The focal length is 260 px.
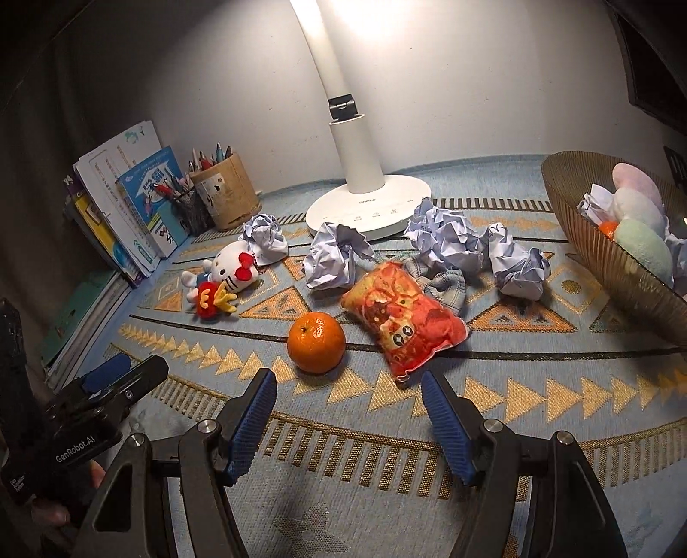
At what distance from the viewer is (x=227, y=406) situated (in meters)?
0.087

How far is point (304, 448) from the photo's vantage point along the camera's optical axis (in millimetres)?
138

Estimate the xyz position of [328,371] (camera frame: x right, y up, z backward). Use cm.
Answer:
(-1.2, -4.5, -17.3)

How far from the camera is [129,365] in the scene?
18.9 centimetres

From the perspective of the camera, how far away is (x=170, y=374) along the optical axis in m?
0.214

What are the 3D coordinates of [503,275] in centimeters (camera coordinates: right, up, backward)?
(10.3, 1.9, -15.1)

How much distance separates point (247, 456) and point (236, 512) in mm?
88

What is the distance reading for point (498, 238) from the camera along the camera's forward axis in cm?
15.5

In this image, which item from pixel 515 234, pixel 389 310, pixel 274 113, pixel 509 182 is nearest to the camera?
pixel 389 310

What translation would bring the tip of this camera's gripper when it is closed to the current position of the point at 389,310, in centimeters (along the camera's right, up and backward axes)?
(2.5, 3.3, -3.0)

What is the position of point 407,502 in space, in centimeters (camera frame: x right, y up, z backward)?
(3.0, -9.9, -10.3)

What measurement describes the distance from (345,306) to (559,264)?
0.189 meters

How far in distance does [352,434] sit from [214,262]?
8.72 inches

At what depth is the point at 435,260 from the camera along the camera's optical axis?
0.579 ft

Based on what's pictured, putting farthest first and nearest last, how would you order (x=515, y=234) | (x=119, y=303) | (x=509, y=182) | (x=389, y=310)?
(x=119, y=303) → (x=509, y=182) → (x=515, y=234) → (x=389, y=310)

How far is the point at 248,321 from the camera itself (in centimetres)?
23.3

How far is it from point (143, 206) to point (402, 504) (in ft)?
1.905

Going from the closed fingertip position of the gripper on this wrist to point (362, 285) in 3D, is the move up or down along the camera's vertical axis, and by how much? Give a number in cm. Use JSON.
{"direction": "up", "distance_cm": 5.0}

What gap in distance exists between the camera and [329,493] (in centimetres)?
11.5

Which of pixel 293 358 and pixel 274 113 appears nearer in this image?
pixel 293 358

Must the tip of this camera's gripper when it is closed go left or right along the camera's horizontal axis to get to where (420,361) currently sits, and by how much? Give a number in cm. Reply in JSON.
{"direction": "right", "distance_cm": 4.1}

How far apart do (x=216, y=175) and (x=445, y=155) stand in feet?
1.144

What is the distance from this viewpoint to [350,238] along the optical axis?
210mm

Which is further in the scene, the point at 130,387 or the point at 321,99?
the point at 321,99

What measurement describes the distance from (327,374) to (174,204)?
1.693ft

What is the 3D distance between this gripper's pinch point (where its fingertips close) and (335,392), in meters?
0.037
